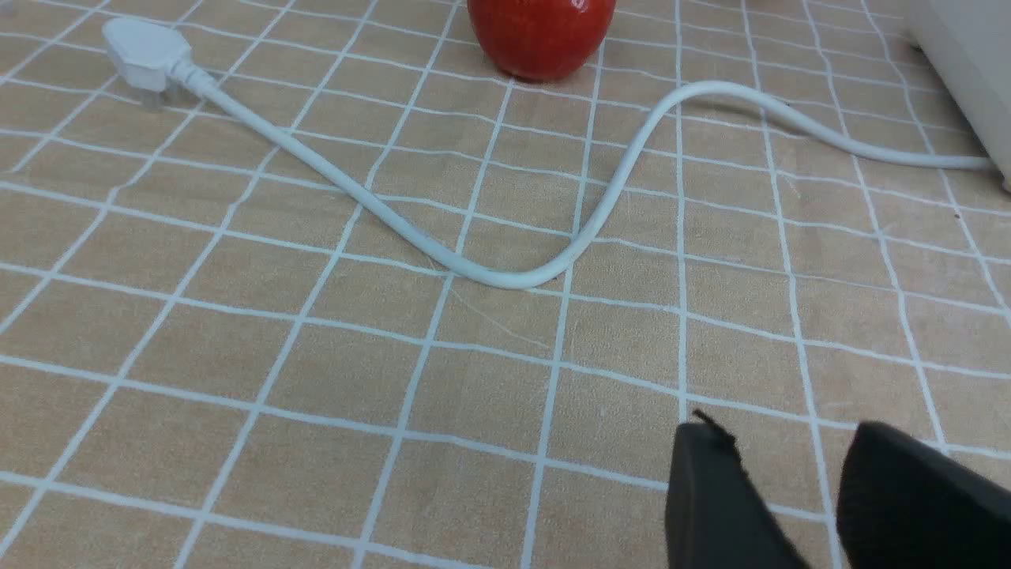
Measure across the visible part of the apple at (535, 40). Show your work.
Actual size ≈ 6.5 cm
Endpoints: (478, 40), (602, 40)
Apparent size = 602 − 478 = 124 px
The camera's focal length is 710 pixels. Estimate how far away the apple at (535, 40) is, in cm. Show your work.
Depth = focal length × actual size / apparent size = 710 × 6.5 / 124 = 37.2 cm
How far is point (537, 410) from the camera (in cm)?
23.7
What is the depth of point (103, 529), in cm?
18.6
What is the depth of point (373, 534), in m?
0.199
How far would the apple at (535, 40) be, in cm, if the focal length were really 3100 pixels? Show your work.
Depth = focal length × actual size / apparent size = 3100 × 6.5 / 124 = 162.5 cm
